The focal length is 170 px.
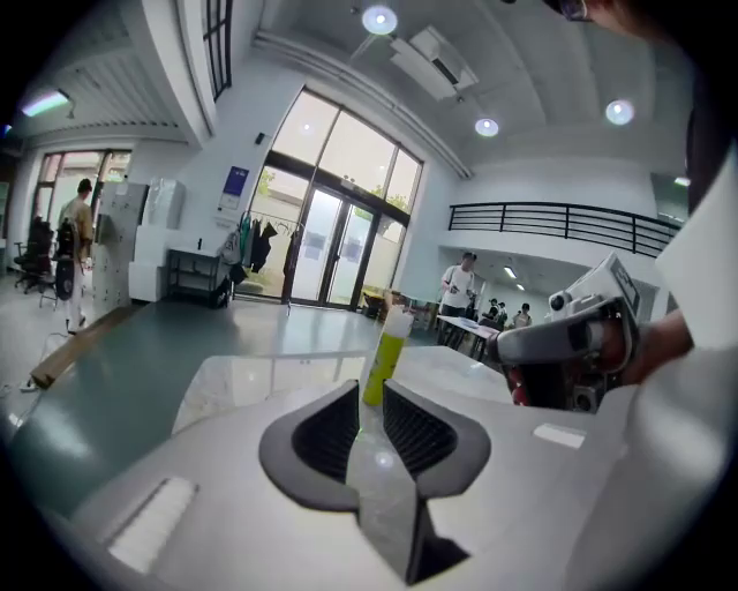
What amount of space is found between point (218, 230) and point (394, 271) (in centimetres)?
388.9

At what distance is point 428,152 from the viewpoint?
3.80 meters

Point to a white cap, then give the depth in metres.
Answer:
(397, 321), 0.367 metres

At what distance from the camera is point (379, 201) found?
3747mm

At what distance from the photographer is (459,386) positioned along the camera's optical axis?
56.7cm

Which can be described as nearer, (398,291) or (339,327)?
(339,327)

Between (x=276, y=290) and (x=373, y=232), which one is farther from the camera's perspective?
(x=373, y=232)

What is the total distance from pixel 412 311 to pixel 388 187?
3.02 metres

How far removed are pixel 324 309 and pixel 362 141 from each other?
12.833ft

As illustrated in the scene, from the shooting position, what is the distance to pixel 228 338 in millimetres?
1555

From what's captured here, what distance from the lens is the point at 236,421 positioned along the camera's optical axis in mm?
229

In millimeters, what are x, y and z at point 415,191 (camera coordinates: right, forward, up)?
(1303, 4179, 2785)

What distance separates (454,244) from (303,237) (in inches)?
151.58

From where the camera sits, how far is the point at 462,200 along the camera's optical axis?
4.39 m

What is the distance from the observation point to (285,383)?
378 mm

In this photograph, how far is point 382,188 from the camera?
12.302 ft

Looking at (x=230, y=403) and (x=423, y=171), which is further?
(x=423, y=171)

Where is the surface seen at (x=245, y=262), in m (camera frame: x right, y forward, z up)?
(-1.822, 2.262, 0.477)
